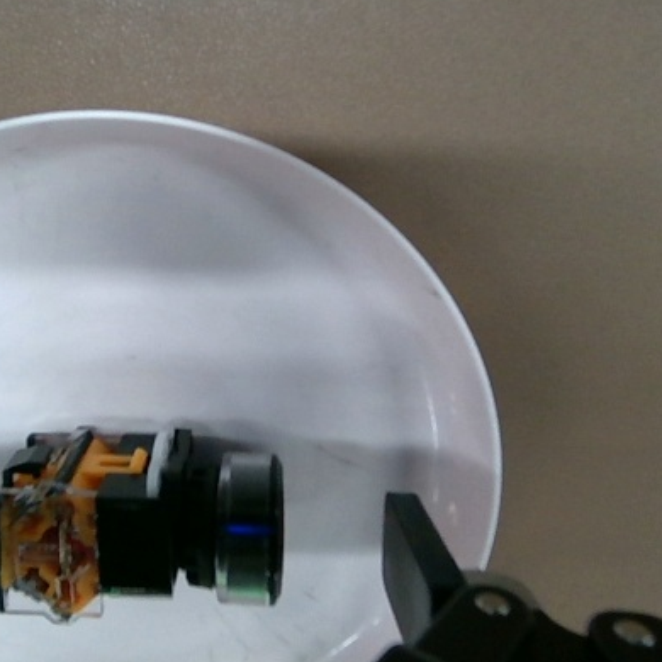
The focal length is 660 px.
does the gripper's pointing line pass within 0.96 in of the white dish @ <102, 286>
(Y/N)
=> N
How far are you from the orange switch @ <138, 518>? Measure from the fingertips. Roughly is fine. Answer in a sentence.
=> Right now, the orange switch @ <138, 518> is 2 cm from the gripper tips.
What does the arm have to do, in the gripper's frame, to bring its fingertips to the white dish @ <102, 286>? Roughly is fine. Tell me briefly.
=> You'd move 2 cm left, 6 cm up and 1 cm forward.
